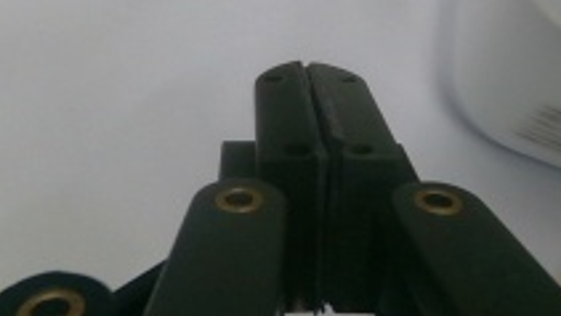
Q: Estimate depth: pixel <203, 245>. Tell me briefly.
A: Pixel <203, 245> is at a depth of 6.9 centimeters.
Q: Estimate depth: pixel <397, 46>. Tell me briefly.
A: Pixel <397, 46> is at a depth of 18.8 centimeters.
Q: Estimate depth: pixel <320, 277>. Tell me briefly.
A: Pixel <320, 277> is at a depth of 8.7 centimeters.
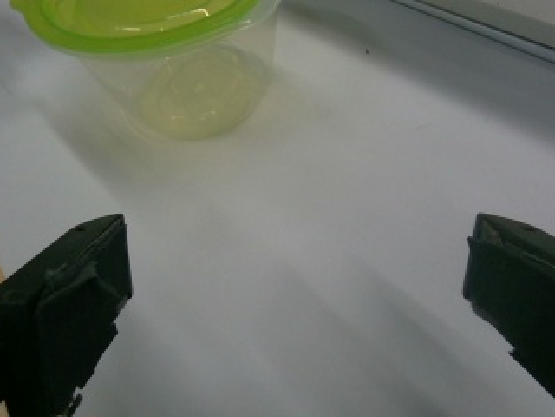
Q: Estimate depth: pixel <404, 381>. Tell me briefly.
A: Pixel <404, 381> is at a depth of 11.5 centimeters.
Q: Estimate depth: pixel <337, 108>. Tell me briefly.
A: Pixel <337, 108> is at a depth of 17.9 centimeters.
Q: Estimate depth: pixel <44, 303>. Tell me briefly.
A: Pixel <44, 303> is at a depth of 5.9 centimeters.
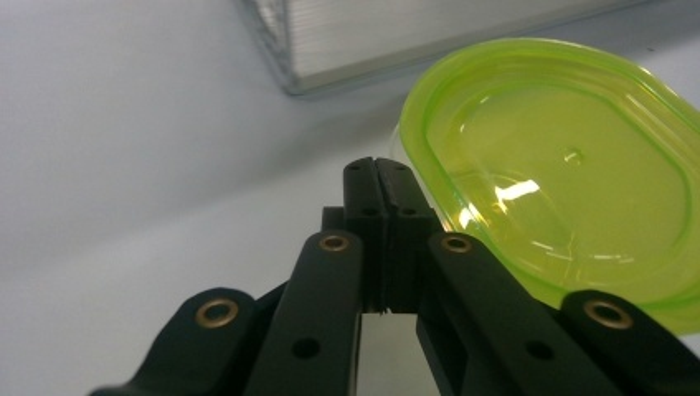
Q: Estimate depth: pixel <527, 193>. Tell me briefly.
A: Pixel <527, 193> is at a depth of 16.4 centimeters.
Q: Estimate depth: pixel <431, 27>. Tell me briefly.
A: Pixel <431, 27> is at a depth of 20.5 centimeters.
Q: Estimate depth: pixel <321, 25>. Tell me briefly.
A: Pixel <321, 25> is at a depth of 19.7 centimeters.
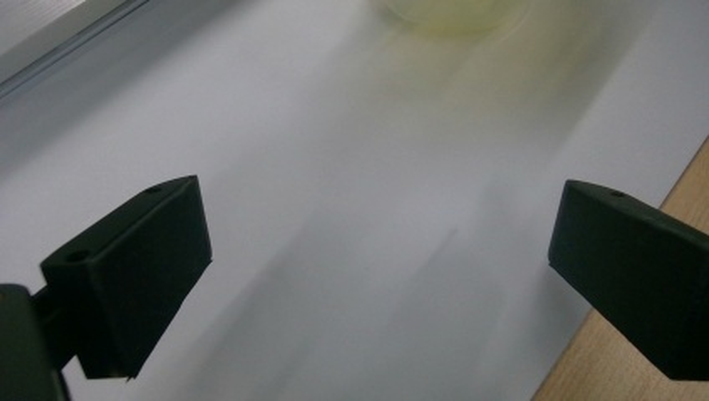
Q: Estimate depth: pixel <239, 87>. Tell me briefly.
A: Pixel <239, 87> is at a depth of 15.5 centimeters.
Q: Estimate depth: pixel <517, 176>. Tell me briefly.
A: Pixel <517, 176> is at a depth of 12.6 centimeters.
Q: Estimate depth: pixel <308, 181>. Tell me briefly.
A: Pixel <308, 181> is at a depth of 13.2 centimeters.
